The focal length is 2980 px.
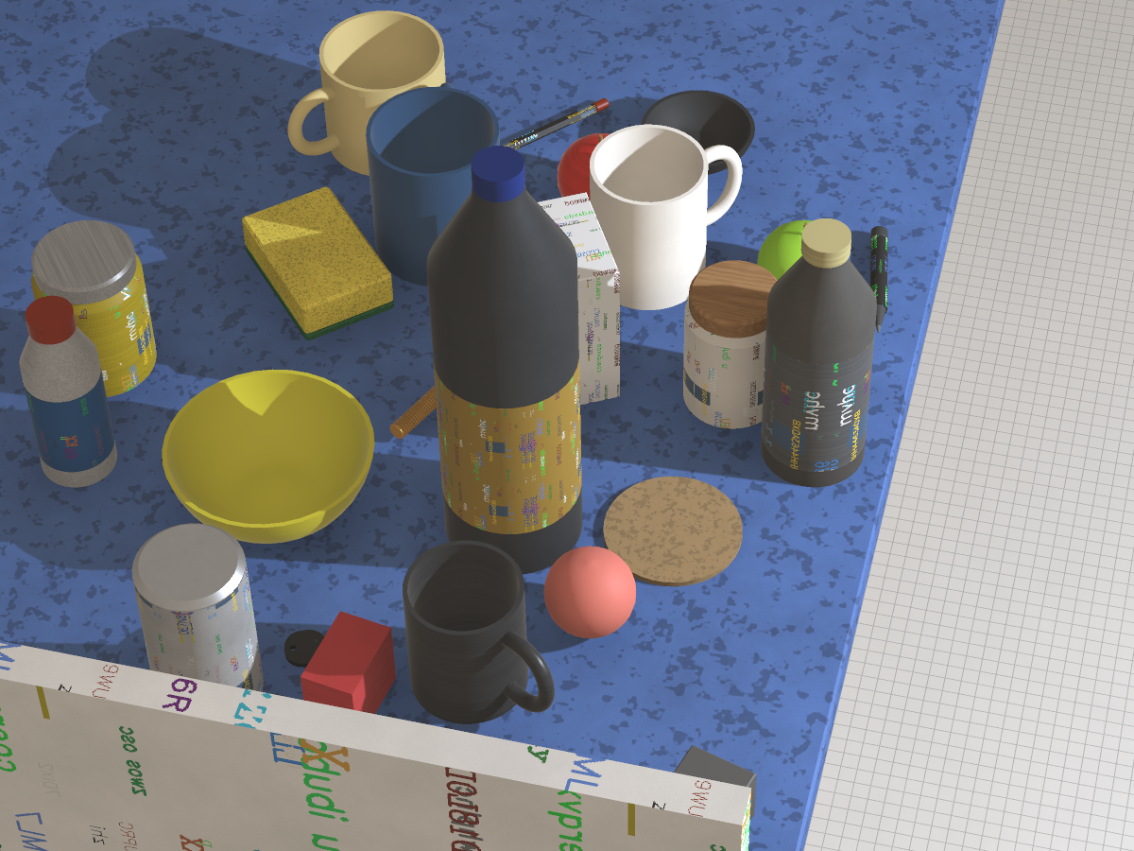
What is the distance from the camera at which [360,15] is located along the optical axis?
83.58 inches

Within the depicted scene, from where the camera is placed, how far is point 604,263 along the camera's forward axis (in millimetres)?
1898

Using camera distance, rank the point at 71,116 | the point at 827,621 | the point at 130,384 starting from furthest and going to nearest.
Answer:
the point at 71,116, the point at 130,384, the point at 827,621

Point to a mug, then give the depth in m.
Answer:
[422,146], 2.070 m

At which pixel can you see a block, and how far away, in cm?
[352,666], 176.9 cm

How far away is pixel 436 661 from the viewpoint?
176.1 cm

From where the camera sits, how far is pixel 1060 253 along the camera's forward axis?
3.10 metres

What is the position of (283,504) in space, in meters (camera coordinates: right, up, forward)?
(-0.182, -0.051, 1.916)

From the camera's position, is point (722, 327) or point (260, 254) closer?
point (722, 327)

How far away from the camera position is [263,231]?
2045 millimetres

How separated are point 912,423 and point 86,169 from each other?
1075mm

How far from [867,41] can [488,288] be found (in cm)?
61.9

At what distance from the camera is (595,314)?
1915 millimetres

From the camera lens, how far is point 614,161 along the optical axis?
202.3 centimetres

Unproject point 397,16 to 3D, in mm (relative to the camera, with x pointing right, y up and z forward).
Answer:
(-121, 291, 2125)

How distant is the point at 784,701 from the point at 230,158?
617mm

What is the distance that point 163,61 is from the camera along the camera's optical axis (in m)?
2.21

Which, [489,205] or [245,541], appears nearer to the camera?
[489,205]

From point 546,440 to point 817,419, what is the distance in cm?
18.9
